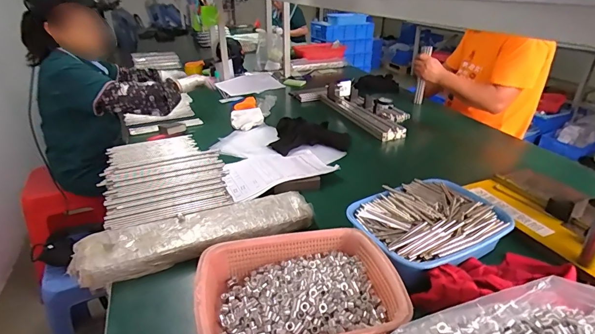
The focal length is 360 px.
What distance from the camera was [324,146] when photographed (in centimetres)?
110.5

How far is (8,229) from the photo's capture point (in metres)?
1.488

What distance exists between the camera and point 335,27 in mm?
2407

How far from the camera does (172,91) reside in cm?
117.5

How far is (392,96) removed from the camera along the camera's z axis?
5.213ft

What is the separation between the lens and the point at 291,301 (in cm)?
52.0

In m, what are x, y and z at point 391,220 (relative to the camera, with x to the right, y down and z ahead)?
(0.171, 0.098, 0.659)

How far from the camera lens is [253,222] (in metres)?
0.712

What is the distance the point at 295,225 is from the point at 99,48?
1.015 meters

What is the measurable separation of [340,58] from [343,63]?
0.044m

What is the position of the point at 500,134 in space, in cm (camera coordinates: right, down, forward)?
(73.1, -11.6, 130.1)

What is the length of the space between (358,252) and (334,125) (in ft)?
2.883

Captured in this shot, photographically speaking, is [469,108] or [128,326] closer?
[128,326]

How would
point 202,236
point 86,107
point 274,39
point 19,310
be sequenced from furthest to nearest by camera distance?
1. point 274,39
2. point 19,310
3. point 86,107
4. point 202,236

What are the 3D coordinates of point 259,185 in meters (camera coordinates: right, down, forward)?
(-0.092, 0.044, 0.871)

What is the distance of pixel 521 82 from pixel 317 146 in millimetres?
814

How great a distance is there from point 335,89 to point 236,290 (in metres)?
1.034

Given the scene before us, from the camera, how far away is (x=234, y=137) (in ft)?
3.874

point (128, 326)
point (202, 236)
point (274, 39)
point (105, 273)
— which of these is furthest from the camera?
point (274, 39)

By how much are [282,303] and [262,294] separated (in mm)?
41

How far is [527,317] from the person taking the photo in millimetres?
425

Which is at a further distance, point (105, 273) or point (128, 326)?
point (105, 273)

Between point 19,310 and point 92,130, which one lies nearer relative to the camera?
point 92,130
